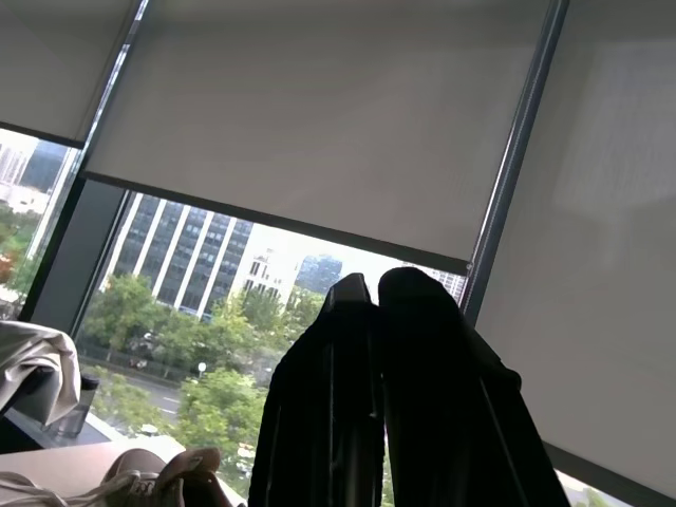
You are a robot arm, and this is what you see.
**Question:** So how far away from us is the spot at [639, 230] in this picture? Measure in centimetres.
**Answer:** 57.9 cm

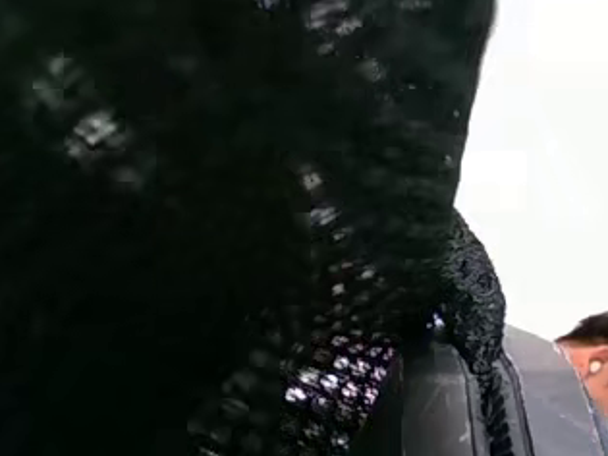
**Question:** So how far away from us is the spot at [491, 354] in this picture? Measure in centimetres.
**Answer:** 8.0 cm

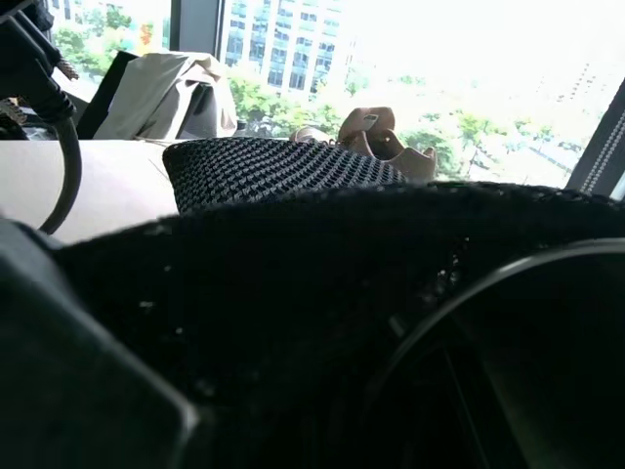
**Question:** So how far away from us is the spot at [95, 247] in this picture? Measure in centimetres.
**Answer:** 4.4 cm

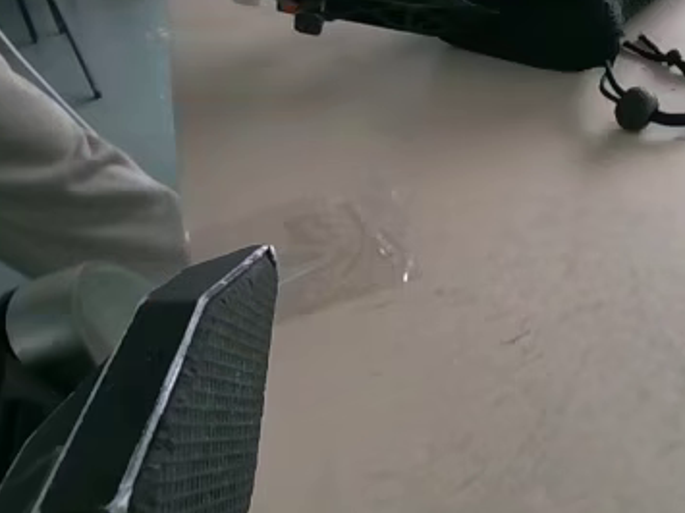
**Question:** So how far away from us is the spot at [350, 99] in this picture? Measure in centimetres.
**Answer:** 32.9 cm

